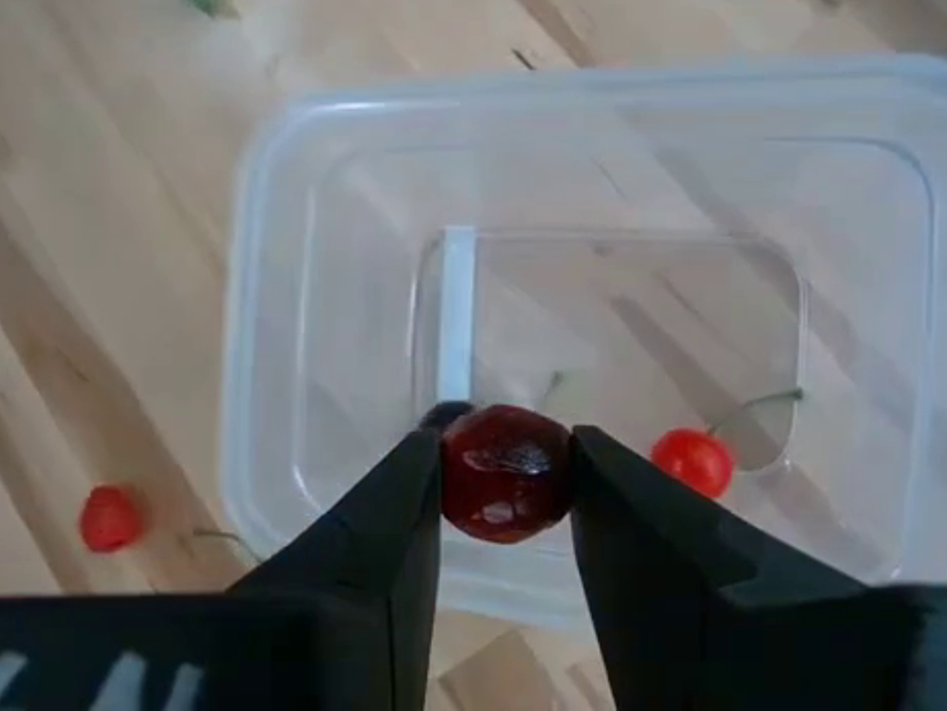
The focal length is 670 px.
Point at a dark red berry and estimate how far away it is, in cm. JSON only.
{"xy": [502, 471], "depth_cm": 9.8}
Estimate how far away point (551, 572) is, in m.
0.23
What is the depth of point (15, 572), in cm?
30.8
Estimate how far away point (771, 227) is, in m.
0.21
